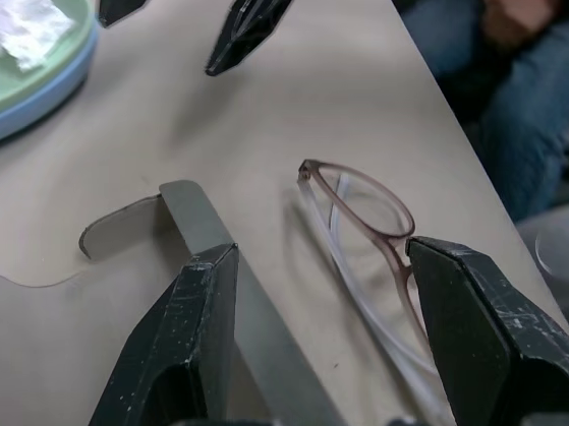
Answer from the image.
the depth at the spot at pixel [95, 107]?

10.2 in

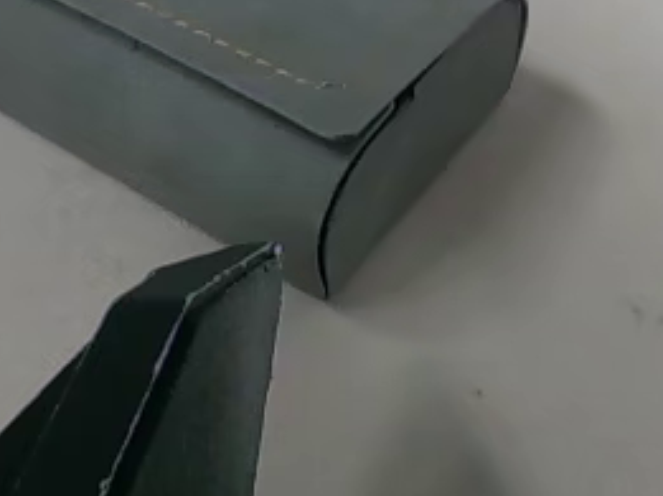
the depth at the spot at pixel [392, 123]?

5.0 in

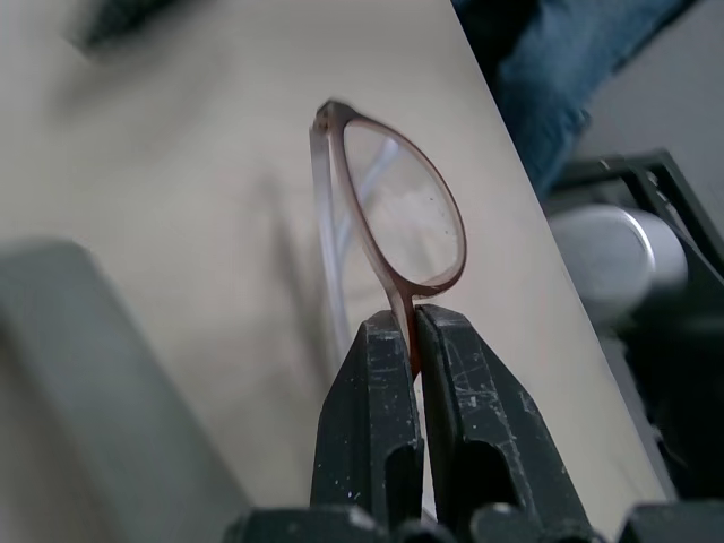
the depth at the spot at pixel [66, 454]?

4.4 in

